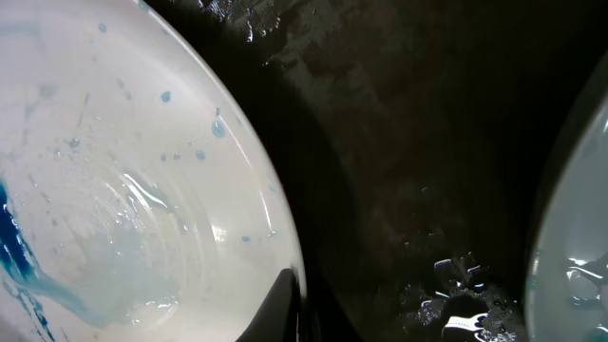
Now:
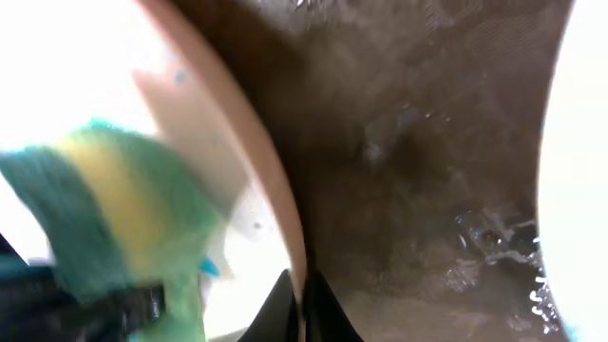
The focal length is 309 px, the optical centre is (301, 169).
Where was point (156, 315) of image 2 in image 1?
out of view
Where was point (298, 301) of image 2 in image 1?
on the gripper
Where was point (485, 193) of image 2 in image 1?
[455, 247]
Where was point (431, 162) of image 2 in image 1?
[421, 222]
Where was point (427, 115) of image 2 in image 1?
[422, 188]
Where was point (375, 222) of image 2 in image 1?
[368, 268]
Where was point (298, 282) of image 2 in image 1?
on the gripper
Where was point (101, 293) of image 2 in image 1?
out of view
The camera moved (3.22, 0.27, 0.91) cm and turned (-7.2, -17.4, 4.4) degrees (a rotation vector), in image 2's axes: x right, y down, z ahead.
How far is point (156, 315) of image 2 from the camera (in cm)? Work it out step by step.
In image 1: out of view, so can't triangulate
Depth ≈ 11.0 cm
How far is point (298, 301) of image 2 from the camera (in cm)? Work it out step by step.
In image 1: it moves with the camera, so can't triangulate
Depth ≈ 8.0 cm
